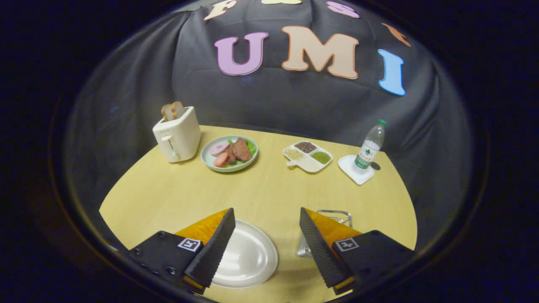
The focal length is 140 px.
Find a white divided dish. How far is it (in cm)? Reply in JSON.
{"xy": [309, 164], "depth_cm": 43.9}
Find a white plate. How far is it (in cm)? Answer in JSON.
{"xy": [248, 257], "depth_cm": 19.8}
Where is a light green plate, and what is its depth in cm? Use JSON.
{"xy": [212, 164], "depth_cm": 43.1}
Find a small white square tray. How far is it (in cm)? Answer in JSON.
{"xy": [354, 170], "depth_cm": 42.6}
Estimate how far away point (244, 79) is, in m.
0.557
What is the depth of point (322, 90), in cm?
51.5
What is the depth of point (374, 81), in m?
0.395
